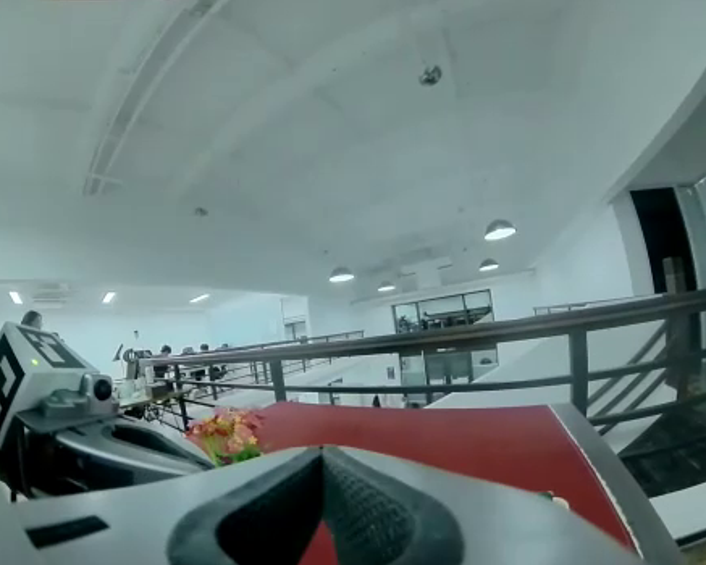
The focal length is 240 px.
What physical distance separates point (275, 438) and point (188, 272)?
3909 mm

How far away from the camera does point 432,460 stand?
1.478 ft

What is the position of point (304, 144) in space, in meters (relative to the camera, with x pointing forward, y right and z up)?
(3.237, -0.628, 1.959)

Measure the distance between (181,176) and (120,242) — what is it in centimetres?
135.7

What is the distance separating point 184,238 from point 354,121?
10.282ft

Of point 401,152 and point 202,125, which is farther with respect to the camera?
point 401,152

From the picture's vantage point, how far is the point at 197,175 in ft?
10.338

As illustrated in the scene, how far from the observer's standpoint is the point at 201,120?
7.751 feet

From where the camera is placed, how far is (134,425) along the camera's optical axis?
125mm

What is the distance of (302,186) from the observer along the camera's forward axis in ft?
13.392

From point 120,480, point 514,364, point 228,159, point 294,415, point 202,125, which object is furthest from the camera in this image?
point 228,159

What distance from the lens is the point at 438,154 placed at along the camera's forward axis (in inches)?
149.27

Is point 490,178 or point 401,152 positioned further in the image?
point 490,178

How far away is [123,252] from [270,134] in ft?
8.919

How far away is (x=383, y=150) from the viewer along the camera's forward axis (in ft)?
11.936

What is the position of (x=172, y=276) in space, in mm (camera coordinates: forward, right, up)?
(3329, -2906, 192)

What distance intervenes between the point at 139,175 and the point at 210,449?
4.072m

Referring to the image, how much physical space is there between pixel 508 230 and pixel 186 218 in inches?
211.66

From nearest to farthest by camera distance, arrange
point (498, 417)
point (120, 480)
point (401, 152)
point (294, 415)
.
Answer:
point (120, 480) → point (498, 417) → point (294, 415) → point (401, 152)

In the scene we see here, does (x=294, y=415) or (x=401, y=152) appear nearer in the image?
(x=294, y=415)

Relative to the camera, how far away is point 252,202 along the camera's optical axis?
4134mm

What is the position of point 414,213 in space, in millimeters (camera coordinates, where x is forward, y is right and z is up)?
(5462, 1372, 1543)

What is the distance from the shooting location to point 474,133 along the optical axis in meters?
3.359
